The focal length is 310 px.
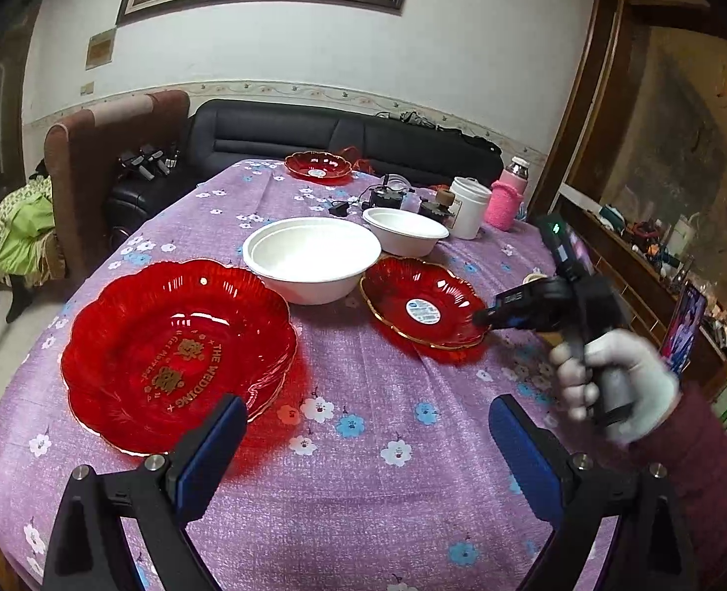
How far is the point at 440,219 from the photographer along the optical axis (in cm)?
52.5

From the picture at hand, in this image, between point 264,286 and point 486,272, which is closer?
point 264,286

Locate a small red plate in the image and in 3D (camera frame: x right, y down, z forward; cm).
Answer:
(424,312), at (7.4, 2.1, 36.7)

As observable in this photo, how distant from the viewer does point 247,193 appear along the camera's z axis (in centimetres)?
54.0

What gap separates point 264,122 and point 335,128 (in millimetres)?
377

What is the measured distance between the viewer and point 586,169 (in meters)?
1.220

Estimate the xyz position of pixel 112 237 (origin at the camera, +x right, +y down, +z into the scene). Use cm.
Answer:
(-117.8, -29.0, 104.8)

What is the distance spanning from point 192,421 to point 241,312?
115 mm

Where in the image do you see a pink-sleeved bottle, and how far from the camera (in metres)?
(506,203), 0.656 metres

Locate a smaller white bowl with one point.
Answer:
(404, 230)

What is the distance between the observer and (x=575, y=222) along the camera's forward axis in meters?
1.223

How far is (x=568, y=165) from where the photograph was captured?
55.83 inches

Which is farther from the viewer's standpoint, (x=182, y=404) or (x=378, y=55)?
(x=378, y=55)

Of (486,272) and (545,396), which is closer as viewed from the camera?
(545,396)

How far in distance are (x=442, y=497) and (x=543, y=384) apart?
0.206 metres

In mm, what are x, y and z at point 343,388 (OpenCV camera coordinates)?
(-18, 82, 259)

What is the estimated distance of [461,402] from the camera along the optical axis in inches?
10.71

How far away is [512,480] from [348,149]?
111.5cm

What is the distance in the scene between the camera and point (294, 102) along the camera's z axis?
1.499 metres

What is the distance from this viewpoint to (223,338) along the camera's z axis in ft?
0.874

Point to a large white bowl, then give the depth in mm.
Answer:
(315, 257), 388 mm

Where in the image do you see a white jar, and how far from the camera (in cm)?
[468,213], 55.6 cm
